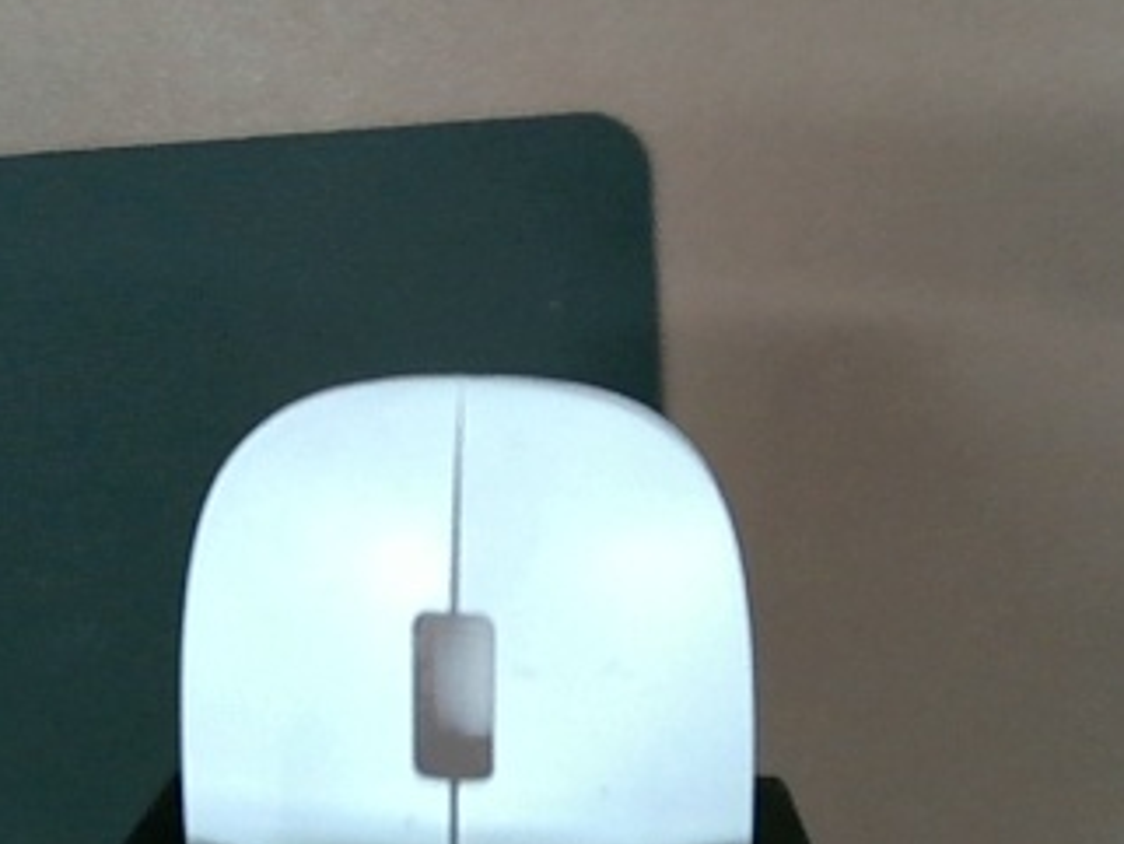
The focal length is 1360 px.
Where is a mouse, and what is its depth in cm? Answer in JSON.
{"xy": [467, 646], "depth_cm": 13.1}
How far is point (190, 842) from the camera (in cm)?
13.9
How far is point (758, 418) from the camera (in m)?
0.240
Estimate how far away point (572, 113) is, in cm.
23.2
